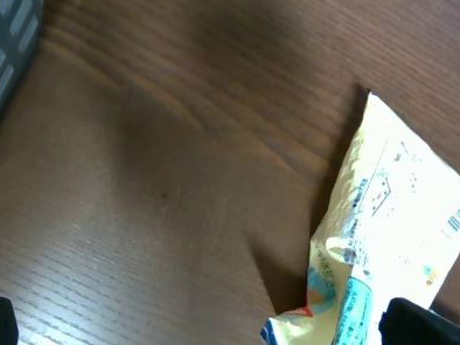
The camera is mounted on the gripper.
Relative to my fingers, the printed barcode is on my right.
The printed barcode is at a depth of 263 mm.
